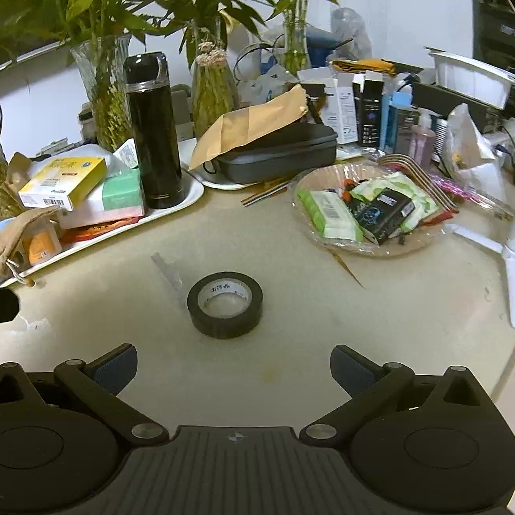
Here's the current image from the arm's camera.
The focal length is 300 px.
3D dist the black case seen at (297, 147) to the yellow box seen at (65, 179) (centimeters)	35.0
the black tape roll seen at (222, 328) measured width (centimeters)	7.1
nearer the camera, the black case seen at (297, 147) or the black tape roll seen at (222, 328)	black tape roll
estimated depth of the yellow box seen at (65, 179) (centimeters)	35.7
